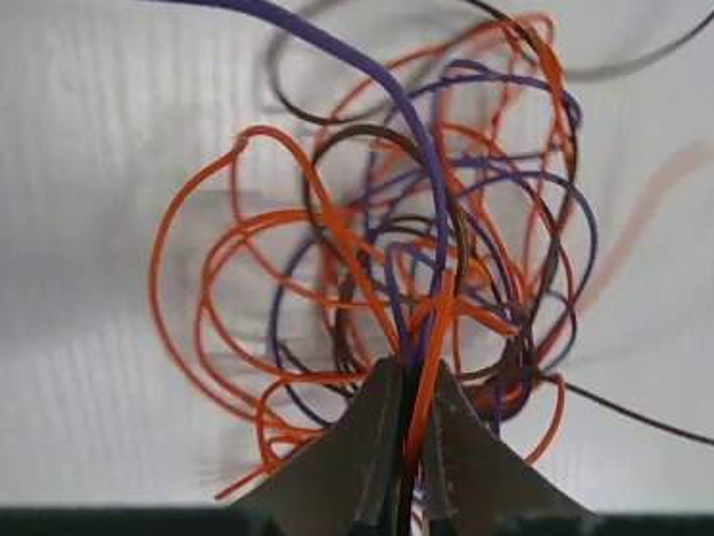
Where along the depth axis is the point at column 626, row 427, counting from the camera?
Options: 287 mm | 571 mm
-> 287 mm
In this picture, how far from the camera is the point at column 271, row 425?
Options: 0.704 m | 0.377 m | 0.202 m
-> 0.202 m
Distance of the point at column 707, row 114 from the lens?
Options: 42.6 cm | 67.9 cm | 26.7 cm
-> 26.7 cm
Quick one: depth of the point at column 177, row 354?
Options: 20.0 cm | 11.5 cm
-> 20.0 cm
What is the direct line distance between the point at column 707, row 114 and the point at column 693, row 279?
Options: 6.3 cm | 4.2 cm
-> 6.3 cm
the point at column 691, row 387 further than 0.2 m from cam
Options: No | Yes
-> Yes
